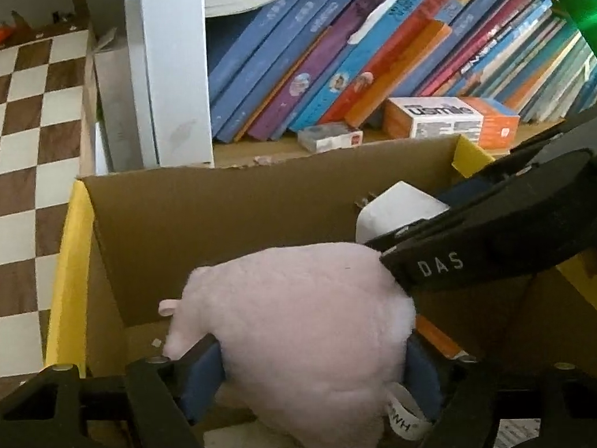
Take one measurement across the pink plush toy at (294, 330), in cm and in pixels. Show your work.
Actual size ≈ 6.7 cm
Opposite edges: (248, 408), (348, 242)
Apparent size = √((348 - 248)² + (408 - 242)²) = 194 px
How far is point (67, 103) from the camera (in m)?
0.250
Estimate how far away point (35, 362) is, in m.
0.185
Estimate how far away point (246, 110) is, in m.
0.384
